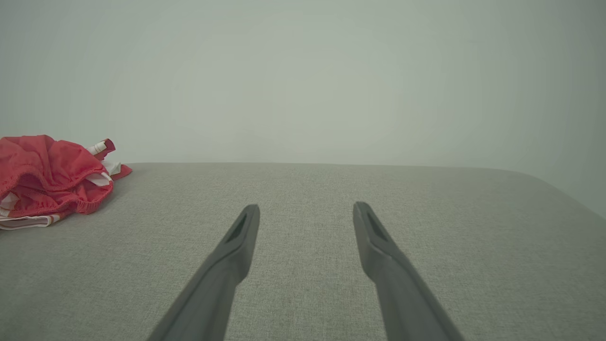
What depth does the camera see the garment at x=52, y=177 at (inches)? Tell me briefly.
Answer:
The garment at x=52, y=177 lies at roughly 14.3 inches from the camera.
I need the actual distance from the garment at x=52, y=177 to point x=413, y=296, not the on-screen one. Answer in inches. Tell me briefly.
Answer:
Between the garment at x=52, y=177 and point x=413, y=296, the distance is 21.0 inches.
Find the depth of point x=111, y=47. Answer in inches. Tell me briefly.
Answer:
Point x=111, y=47 lies at roughly 24.7 inches from the camera.
